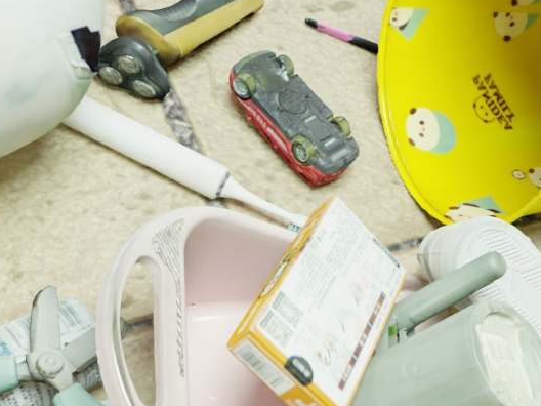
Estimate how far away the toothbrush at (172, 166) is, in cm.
69.5
